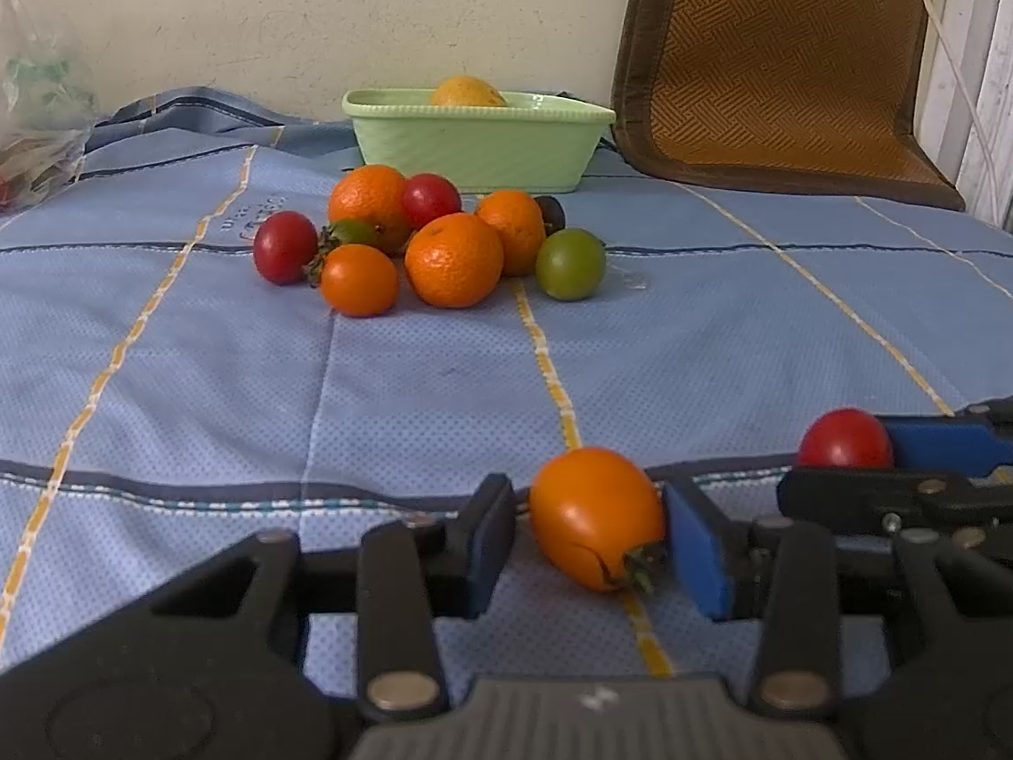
> How wide do my fingers need to spread to hold the orange tomato at (599,524)? No need to be exact. Reply in plain English.
29 mm wide.
> What distance is the orange tomato at (599,524) from the camera at? No need to be exact. Reply in plain English.
It's 135 mm away.
> How far off is the light green basket at (539,142) from whoever took this picture? No need to be exact. Reply in plain English.
385 mm from the camera.
